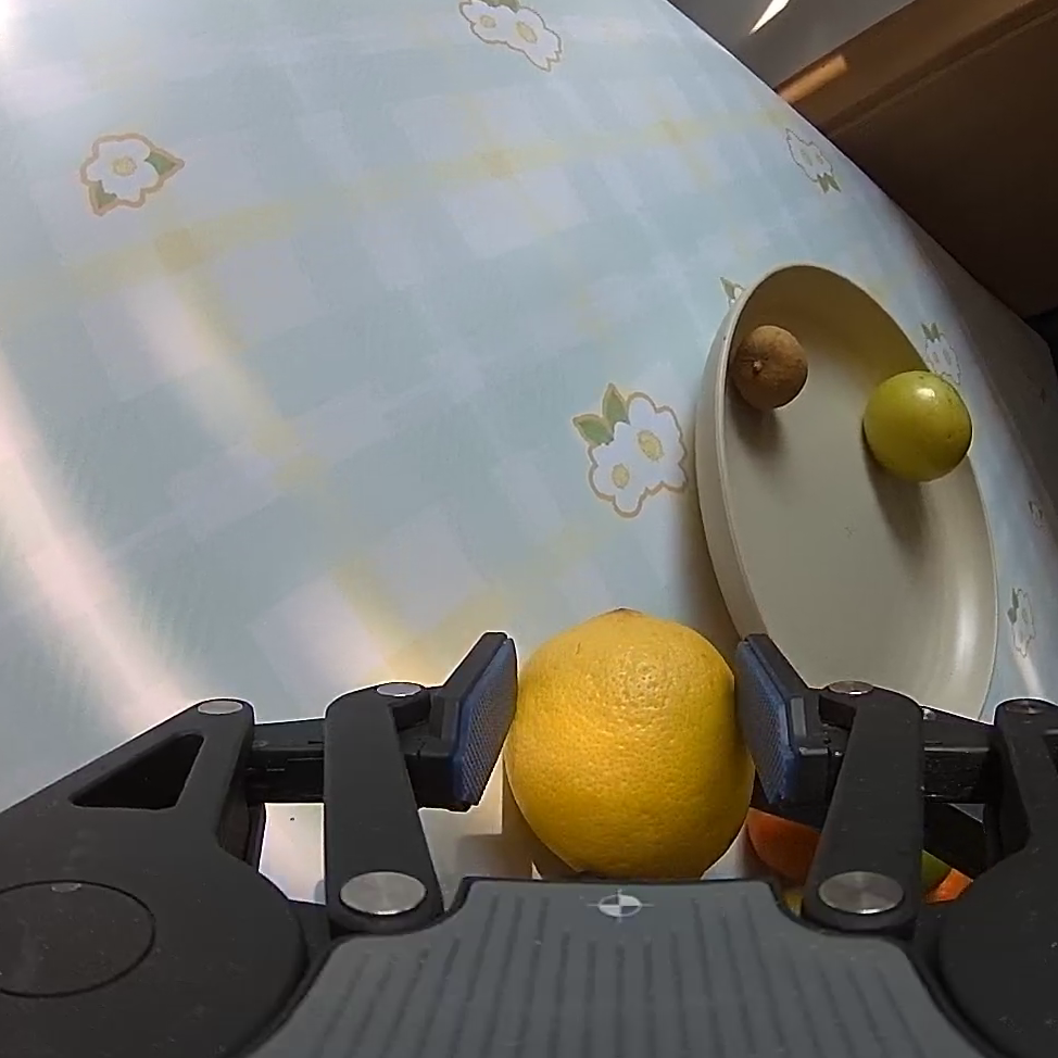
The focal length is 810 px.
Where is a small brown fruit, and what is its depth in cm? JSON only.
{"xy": [766, 366], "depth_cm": 26.6}
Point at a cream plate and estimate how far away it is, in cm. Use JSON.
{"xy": [863, 571], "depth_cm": 30.9}
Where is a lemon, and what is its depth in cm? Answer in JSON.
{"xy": [627, 768], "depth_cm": 14.1}
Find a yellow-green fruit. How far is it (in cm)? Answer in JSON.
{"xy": [917, 425], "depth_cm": 31.8}
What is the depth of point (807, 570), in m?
0.282
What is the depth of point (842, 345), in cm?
33.5
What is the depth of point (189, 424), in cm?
15.2
